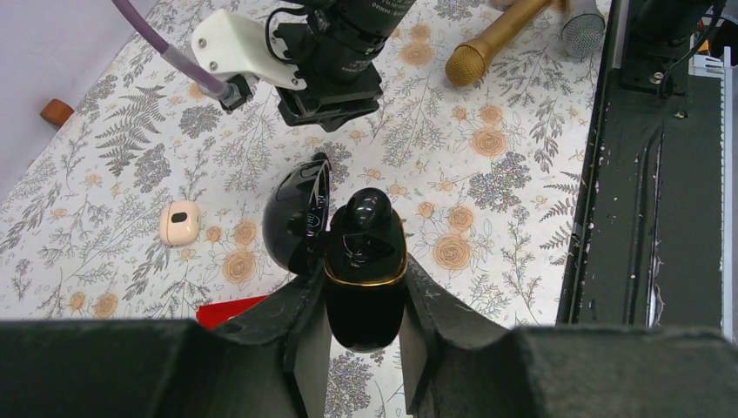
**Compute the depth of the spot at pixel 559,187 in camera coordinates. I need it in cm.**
41.6 cm.

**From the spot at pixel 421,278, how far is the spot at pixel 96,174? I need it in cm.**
55.5 cm.

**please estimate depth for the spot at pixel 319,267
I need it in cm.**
12.0 cm.

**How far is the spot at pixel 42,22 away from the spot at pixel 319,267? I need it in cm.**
65.4 cm.

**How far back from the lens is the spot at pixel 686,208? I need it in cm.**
38.6 cm.

